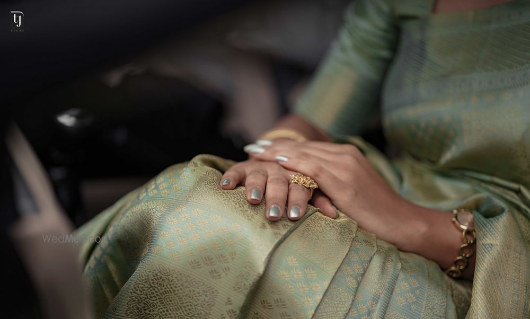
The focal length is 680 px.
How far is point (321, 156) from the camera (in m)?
0.629
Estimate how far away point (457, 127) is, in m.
0.665
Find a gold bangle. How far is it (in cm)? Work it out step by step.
Position in the image: (466, 241)
Opposite edges: (459, 276), (466, 209)
Span in the image = sqrt((466 - 459)^2 + (276 - 209)^2) = 67 px
Actual span ≈ 6.2 cm
Depth = focal length * actual span / span in the image = 680 * 6.2 / 67 = 62.9 cm
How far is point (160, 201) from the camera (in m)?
0.551
